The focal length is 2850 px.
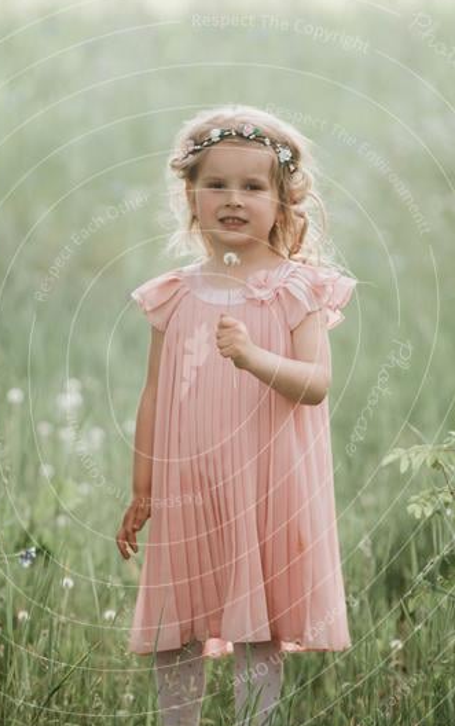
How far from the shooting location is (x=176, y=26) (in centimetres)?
1326

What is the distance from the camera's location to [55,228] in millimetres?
11501

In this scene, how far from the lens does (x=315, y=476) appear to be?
17.2ft

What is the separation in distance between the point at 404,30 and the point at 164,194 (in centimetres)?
272

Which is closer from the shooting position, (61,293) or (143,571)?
(143,571)

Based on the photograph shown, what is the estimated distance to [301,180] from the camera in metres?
5.44

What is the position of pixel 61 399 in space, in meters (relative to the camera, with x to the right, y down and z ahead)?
(-0.53, 0.12, 9.03)

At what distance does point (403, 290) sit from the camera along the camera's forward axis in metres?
10.6

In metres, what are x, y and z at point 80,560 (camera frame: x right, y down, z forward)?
(-0.37, 0.50, 7.18)

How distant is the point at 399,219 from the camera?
1171 cm

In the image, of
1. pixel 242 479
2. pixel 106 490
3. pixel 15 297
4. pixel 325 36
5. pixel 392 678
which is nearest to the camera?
pixel 242 479

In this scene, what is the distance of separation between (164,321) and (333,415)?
403 centimetres

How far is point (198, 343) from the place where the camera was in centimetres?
533

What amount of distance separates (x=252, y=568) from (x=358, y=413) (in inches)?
167

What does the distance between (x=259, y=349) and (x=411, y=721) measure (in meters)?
0.79

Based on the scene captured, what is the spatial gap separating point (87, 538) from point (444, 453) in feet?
6.27

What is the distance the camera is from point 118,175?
39.4 feet

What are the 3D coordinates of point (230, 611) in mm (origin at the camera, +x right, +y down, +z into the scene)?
(5, 446, 5128)

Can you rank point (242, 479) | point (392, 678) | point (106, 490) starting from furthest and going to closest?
point (106, 490)
point (392, 678)
point (242, 479)

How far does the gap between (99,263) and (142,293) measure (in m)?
6.13

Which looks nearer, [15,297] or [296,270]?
[296,270]

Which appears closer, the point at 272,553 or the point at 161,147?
the point at 272,553

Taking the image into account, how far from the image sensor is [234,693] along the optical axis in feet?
18.6
